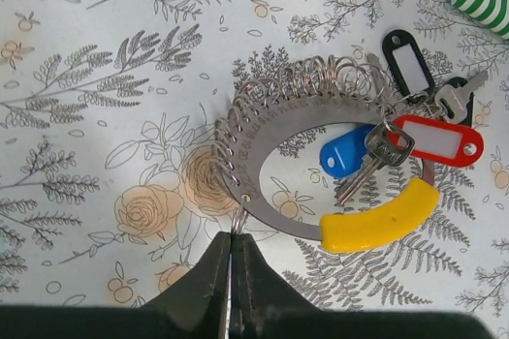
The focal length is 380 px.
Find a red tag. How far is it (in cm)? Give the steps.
Pixel: (444, 142)
Edge pixels: (409, 135), (483, 151)
Apparent size = √((483 − 409)² + (151 − 135)²) = 76 px
Real size ≈ 3.7 cm
Distance from the camera = focal length × real size / apparent size = 380 × 3.7 / 76 = 18.5 cm
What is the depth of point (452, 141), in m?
0.194
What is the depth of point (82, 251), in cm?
18.2
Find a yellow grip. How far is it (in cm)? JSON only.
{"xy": [373, 229], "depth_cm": 17.3}
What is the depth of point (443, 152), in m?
0.196
